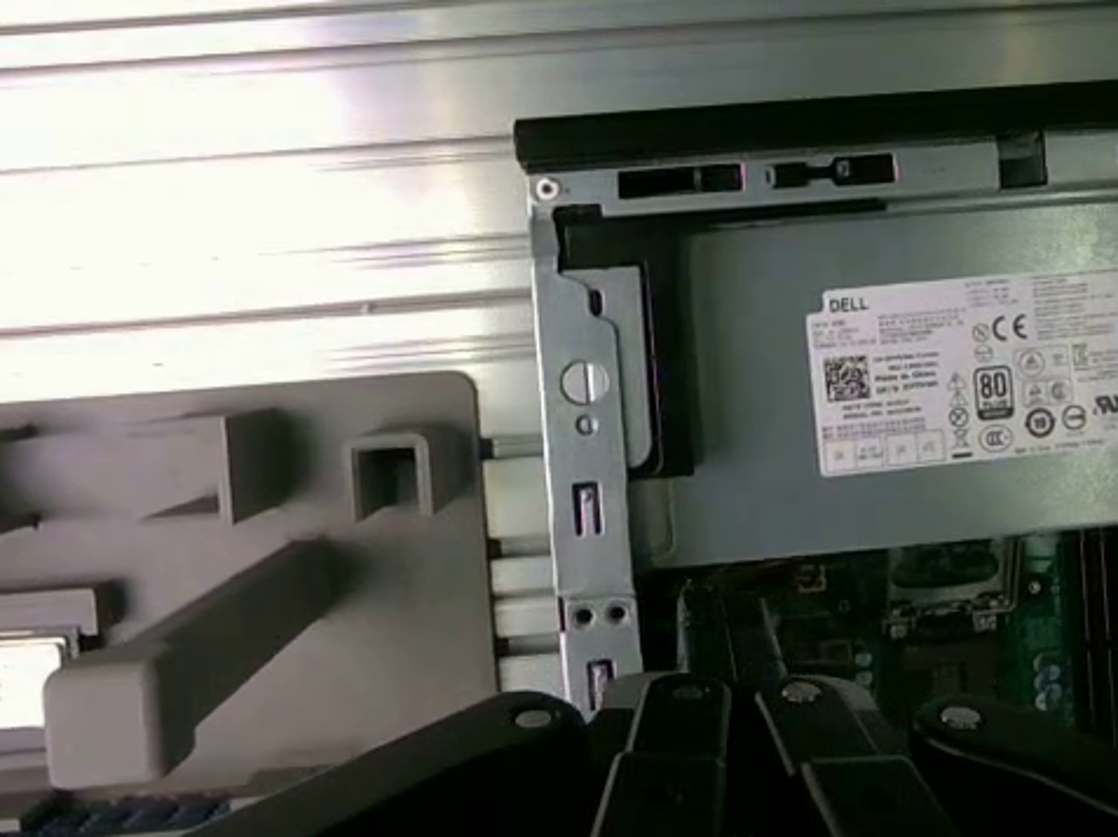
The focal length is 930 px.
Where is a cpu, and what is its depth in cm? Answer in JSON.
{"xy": [17, 676], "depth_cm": 34.2}
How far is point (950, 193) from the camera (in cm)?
20.6
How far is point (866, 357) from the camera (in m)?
0.214
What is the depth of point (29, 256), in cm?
36.1
